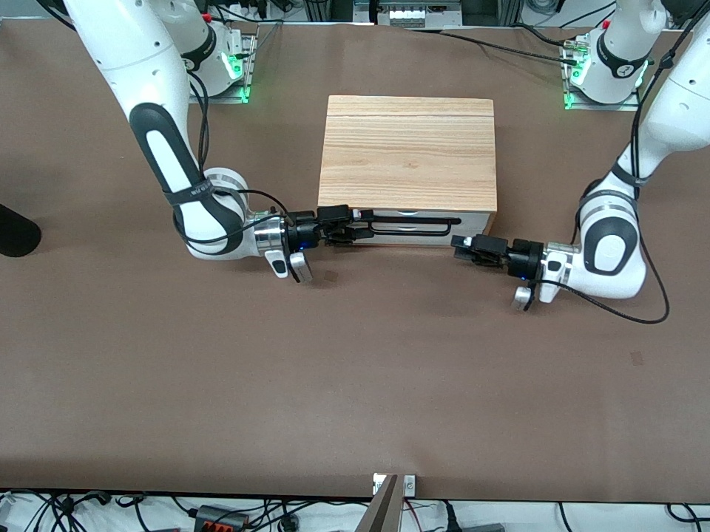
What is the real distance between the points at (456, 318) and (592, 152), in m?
0.552
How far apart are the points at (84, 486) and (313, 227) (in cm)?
69.7
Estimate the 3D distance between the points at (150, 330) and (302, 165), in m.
0.521
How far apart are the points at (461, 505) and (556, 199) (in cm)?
72.3
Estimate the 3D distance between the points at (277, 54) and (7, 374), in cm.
99.7
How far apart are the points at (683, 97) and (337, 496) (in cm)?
91.7
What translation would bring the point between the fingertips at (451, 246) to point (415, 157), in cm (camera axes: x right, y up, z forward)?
-7.2, 17.8, 0.6
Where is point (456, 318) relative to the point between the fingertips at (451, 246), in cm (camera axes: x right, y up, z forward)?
2.4, -15.7, 12.1
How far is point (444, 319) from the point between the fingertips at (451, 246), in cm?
20.0
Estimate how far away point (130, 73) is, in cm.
66.9
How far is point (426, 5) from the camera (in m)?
2.230
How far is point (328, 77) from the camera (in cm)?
129.1
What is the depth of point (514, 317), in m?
1.079
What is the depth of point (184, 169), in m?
0.721
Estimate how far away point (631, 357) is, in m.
1.050
